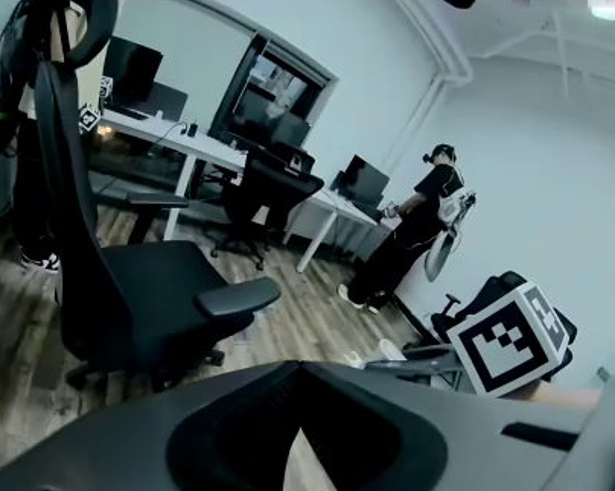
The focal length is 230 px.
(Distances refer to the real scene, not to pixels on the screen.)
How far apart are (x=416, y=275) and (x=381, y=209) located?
0.984 m

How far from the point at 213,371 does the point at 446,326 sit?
5.845 feet

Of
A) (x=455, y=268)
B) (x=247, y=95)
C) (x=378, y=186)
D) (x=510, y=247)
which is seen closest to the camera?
(x=247, y=95)

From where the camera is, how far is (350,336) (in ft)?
5.689

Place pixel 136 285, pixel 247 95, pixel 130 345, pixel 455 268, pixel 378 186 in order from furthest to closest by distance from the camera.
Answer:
1. pixel 378 186
2. pixel 455 268
3. pixel 247 95
4. pixel 136 285
5. pixel 130 345

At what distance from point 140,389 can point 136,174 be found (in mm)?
2232

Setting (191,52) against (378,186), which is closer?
(191,52)

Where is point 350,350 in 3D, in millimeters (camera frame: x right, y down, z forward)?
(319, 767, 1576)

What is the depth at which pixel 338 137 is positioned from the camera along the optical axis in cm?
227.1

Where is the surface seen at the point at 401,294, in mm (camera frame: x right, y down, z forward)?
(1153, 598, 2688)

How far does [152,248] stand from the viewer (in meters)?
0.793

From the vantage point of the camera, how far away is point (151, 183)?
6.770 ft

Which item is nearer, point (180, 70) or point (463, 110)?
point (180, 70)

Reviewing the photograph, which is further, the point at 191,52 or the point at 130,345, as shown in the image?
the point at 191,52

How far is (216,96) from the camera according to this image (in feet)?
5.660

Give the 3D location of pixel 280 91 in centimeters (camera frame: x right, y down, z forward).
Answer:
(-25.5, -151.4, 201.1)

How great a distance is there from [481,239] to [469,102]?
170.7cm

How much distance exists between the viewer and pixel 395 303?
2.724 meters

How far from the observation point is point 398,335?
2.126 m

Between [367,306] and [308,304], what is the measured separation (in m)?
0.788

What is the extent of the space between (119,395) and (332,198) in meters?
2.055

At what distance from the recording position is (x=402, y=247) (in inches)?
72.73

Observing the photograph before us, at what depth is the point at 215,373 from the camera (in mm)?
940
